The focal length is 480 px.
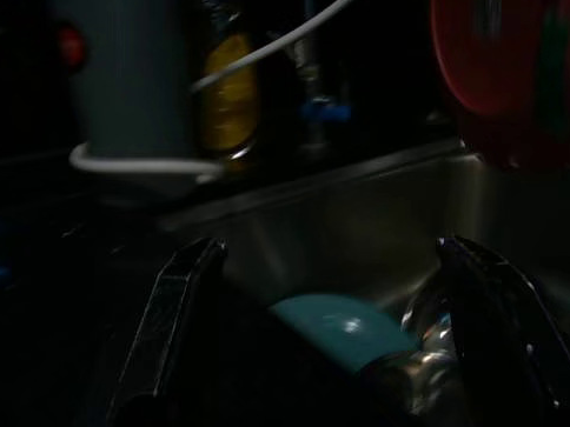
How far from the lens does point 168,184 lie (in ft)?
1.531

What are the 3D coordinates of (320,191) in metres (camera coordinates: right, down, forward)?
(0.044, -0.028, 0.583)

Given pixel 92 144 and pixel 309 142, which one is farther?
pixel 309 142

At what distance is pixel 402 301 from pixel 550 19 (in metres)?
0.496

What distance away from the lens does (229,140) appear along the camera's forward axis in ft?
1.911

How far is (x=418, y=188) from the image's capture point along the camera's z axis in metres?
0.659

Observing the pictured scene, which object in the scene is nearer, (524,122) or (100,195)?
(524,122)

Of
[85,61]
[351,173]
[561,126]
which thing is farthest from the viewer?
[351,173]

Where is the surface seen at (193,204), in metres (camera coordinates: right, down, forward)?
(-0.097, -0.011, 0.510)

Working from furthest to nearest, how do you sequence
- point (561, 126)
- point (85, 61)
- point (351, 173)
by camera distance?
point (351, 173)
point (85, 61)
point (561, 126)

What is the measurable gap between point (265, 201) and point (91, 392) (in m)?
0.485

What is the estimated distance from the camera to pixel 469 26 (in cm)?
26.5

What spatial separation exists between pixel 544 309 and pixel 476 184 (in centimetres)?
64.7

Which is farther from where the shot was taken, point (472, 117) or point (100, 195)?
point (100, 195)

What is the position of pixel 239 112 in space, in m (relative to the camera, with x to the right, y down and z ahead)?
(-0.055, -0.123, 0.575)

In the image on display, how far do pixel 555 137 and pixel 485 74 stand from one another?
0.193 feet

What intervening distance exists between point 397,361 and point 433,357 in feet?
0.112

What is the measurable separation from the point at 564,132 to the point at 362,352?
35.4 cm

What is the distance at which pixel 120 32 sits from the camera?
1.375 ft

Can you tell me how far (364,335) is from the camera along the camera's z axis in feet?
1.752

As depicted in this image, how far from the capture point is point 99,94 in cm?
43.7

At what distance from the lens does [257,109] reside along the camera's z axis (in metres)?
0.584

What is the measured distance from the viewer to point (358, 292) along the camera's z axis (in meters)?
0.636
